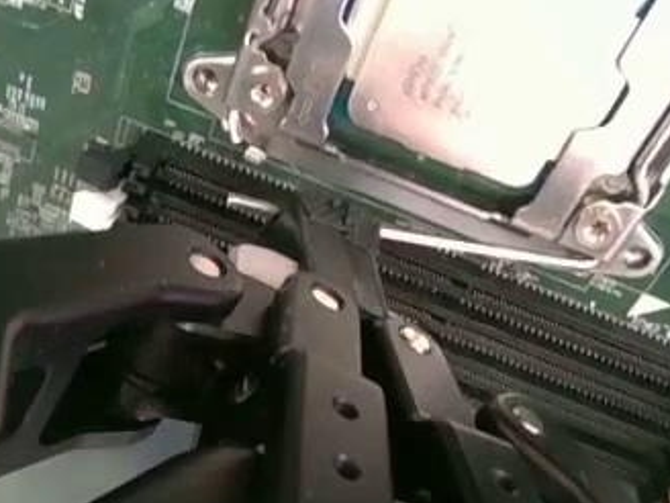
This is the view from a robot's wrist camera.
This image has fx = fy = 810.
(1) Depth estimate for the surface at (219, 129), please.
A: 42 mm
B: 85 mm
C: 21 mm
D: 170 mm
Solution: D
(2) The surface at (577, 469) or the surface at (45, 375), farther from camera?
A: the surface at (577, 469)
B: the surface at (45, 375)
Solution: A
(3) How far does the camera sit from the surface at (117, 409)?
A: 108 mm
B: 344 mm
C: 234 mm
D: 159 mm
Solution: A
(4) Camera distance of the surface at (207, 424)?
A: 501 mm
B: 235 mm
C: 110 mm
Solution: C
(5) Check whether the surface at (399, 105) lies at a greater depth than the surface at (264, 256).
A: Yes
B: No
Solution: A
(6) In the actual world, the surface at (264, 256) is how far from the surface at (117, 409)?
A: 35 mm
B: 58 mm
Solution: A
